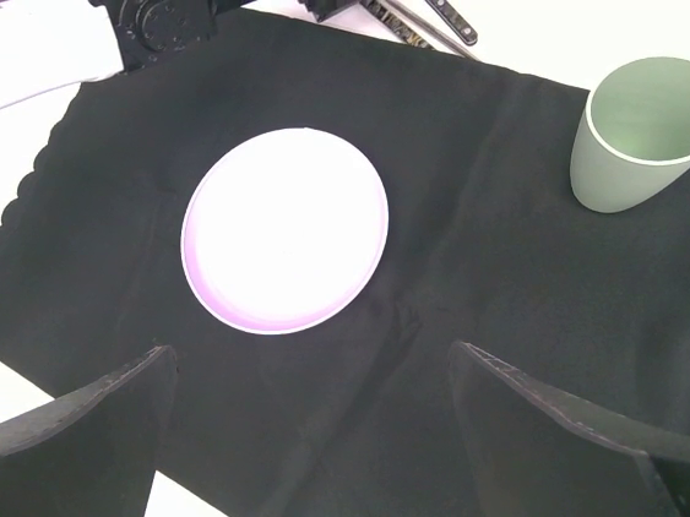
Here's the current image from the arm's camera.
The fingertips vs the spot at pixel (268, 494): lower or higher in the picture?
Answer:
higher
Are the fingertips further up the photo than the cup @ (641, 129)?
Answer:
no
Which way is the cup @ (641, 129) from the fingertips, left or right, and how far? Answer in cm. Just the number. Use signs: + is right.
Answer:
24.7
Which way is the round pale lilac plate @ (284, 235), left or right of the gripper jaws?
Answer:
left
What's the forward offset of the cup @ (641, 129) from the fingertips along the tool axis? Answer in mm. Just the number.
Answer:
245
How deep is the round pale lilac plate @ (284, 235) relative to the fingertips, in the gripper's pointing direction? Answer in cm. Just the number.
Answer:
25.3
